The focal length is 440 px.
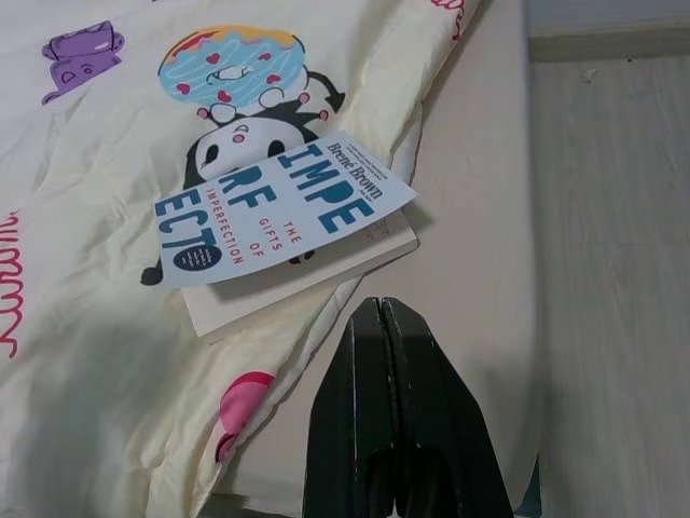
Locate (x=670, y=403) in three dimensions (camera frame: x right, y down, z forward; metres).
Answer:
(0.473, 0.208, 0.634)

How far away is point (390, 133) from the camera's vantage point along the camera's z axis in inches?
15.89

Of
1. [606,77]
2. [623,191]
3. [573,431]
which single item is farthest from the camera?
[606,77]

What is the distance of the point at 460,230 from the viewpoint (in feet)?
1.27

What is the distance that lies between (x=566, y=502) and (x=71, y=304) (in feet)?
2.15

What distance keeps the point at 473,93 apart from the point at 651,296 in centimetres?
49.9

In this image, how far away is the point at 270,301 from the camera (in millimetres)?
345

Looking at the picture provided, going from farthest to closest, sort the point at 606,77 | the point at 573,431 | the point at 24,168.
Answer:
the point at 606,77 → the point at 573,431 → the point at 24,168

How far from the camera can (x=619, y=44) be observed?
35.39 inches

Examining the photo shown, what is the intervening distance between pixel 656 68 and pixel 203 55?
924 millimetres

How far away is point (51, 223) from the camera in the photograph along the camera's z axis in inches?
15.02

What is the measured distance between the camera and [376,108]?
0.42 meters

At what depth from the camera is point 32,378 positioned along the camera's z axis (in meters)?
0.32

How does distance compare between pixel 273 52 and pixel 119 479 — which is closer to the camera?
pixel 119 479

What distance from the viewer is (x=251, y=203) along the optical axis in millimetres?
366

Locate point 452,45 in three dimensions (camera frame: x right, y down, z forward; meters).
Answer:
(0.112, -0.218, 0.447)

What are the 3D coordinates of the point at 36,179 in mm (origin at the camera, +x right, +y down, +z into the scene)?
(-284, -73, 405)

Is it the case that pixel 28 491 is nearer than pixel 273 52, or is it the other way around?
pixel 28 491

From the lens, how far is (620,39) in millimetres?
892

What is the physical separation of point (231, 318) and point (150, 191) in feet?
0.50

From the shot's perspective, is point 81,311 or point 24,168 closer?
point 81,311

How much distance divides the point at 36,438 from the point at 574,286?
0.75m

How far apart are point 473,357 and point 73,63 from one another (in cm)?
51.7
